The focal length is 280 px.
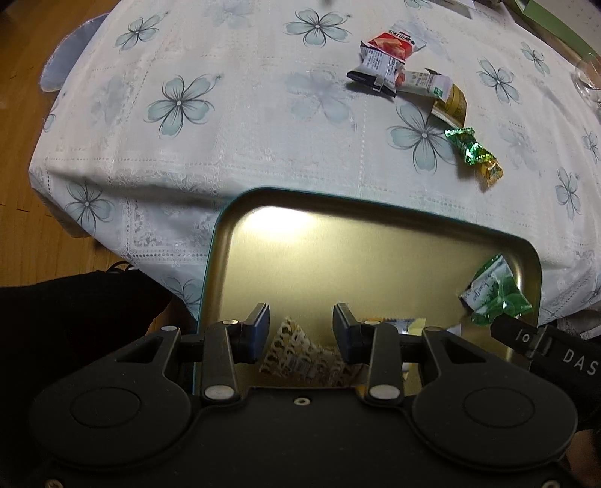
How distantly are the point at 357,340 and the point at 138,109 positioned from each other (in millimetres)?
308

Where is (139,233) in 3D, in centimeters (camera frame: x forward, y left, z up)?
(28.6, 19.1, 1.4)

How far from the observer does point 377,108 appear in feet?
0.82

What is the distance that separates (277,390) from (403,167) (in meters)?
0.23

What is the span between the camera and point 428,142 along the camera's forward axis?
0.808 ft

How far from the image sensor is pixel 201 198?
254 millimetres

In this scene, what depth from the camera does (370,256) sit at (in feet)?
0.76

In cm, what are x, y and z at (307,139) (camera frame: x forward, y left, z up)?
(24.4, -0.3, 9.7)

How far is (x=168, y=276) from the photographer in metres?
0.30

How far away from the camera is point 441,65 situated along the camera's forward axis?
259 mm

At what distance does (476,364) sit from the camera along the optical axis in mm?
64

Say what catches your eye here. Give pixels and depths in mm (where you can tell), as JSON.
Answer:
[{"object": "green-gold candy", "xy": [473, 155], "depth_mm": 221}, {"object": "dark-ended packet", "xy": [375, 71], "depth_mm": 227}, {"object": "brown patterned candy", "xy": [300, 356], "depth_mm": 204}, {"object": "yellow-green packet", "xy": [450, 103], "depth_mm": 224}, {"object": "silver-and-yellow candy", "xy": [394, 323]}, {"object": "green packet", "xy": [496, 297], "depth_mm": 201}]

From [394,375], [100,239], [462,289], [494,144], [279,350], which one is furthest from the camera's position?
[100,239]

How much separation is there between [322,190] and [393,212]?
0.211ft

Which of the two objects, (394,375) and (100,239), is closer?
(394,375)

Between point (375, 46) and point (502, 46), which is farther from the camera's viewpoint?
point (502, 46)

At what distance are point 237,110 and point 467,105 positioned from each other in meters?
0.26

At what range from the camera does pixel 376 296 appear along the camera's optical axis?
0.23m
